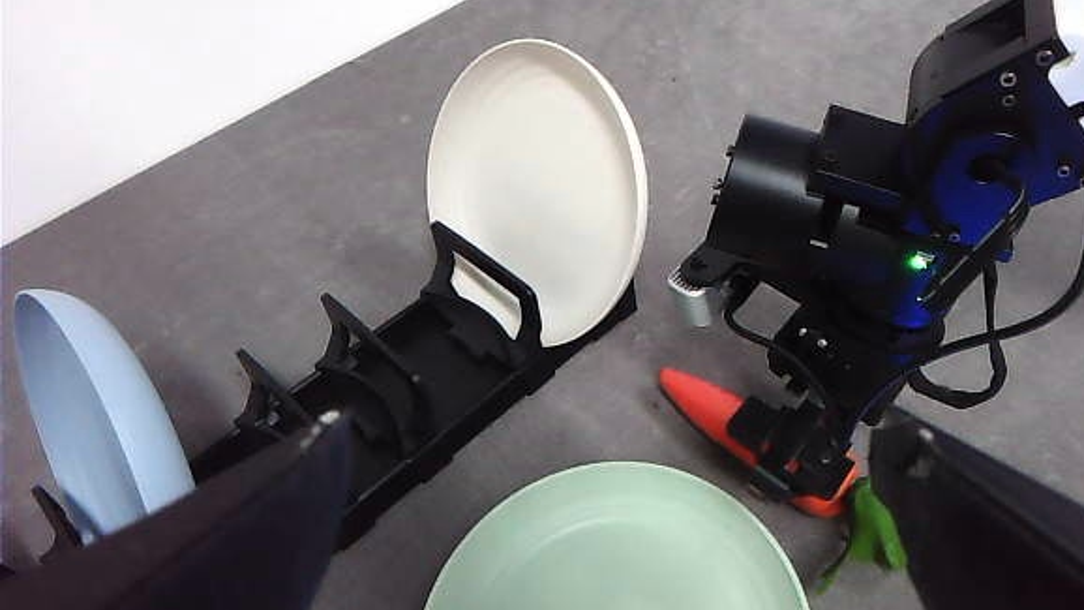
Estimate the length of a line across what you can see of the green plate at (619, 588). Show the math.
True size ≈ 19.2 cm
Opposite edges: (434, 588), (799, 588)
Apparent size = 799 - 434 = 365 px
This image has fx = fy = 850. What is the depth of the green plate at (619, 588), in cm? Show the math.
Distance = focal length · true size / apparent size = 850 · 19.2 / 365 = 44.7 cm
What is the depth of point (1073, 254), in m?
0.589
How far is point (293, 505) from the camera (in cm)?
10.9
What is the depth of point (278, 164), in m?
0.751
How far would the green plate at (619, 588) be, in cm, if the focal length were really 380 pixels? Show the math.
Distance = focal length · true size / apparent size = 380 · 19.2 / 365 = 20.0 cm
